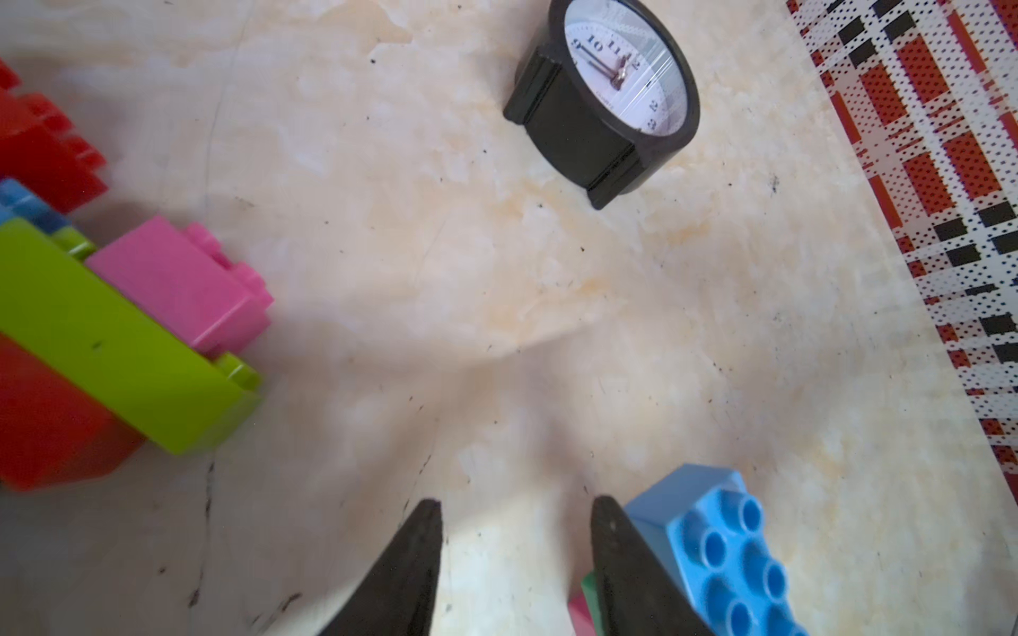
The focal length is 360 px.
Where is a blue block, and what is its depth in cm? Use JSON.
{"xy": [698, 518], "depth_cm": 9.2}
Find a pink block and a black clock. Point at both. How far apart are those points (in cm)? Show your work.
Pink block: at (203, 294), depth ~ 9.8 cm
Black clock: at (613, 78), depth ~ 20.6 cm
Offset in the image plane ~ 18.8 cm
Depth offset = 20.6 - 9.8 = 10.8 cm
Total distance = sqrt(offset in the image plane**2 + depth offset**2) = sqrt(18.8**2 + 10.8**2) = 21.7 cm
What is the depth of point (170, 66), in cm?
13.6
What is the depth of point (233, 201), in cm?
13.4
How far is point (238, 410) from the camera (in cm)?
10.4
